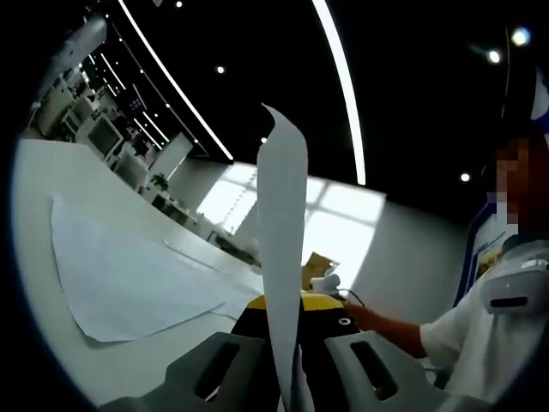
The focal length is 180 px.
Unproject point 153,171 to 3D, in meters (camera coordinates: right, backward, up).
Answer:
(-4.161, -4.194, 1.051)

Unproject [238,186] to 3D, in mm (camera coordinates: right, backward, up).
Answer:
(-1299, -4268, 476)

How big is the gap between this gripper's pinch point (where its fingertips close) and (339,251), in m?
2.654

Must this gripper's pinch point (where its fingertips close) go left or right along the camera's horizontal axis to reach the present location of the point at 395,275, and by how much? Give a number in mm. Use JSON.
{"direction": "right", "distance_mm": 1443}

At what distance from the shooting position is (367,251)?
2.427 m

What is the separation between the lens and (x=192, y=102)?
2912mm

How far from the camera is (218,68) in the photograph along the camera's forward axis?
187.0cm

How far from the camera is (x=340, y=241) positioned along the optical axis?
268.1 centimetres

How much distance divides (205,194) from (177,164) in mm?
1694

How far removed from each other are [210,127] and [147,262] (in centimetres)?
409.3

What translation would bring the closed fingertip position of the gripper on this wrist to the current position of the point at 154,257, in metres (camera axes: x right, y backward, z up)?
(-0.255, -0.135, -0.047)

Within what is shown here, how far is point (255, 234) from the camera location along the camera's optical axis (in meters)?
3.310

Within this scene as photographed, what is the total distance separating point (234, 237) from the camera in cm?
342.5

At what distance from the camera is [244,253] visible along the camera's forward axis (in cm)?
264.3

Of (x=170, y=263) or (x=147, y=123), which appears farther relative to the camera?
(x=147, y=123)

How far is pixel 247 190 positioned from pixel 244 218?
2.443 ft

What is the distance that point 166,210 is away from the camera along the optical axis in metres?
3.311

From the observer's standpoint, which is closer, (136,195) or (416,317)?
(136,195)

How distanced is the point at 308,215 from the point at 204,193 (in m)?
3.119

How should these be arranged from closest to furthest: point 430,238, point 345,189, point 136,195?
1. point 136,195
2. point 430,238
3. point 345,189

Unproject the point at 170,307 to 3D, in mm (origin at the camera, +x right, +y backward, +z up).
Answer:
(-147, -157, -123)

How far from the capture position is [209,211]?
4132 millimetres

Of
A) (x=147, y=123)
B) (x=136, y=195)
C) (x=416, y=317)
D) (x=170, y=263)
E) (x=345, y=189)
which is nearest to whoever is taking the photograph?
(x=170, y=263)

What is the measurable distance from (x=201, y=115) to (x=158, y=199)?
204.9 centimetres

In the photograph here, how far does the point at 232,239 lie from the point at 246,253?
2.755ft

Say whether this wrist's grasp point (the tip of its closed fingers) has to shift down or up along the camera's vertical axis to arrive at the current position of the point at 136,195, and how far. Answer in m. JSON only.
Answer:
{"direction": "up", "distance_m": 0.105}

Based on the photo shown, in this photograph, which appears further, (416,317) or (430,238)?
(430,238)
